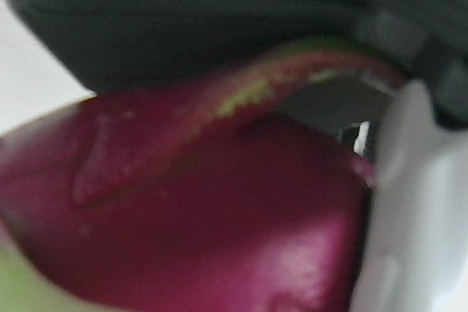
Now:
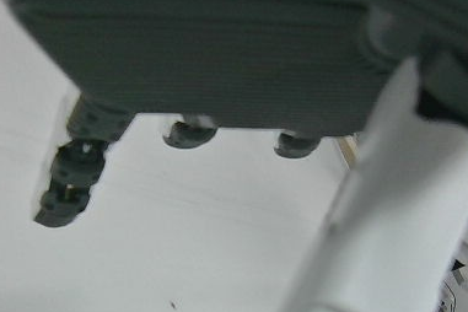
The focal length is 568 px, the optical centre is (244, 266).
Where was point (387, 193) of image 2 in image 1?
moved
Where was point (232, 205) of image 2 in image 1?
hidden
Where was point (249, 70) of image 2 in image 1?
moved
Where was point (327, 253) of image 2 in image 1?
moved
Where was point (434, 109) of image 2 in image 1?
on the gripper
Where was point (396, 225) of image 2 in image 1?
moved
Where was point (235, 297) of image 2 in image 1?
hidden
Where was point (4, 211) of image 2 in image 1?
out of view
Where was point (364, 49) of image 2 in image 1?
on the gripper
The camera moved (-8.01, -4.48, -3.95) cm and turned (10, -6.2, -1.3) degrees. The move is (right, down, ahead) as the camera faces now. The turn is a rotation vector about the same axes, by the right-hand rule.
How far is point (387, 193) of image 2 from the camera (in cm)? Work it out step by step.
In image 1: it moved, so can't triangulate
Depth ≈ 7.8 cm
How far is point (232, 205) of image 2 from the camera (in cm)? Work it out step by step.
In image 1: hidden, so can't triangulate
Depth ≈ 75.6 cm
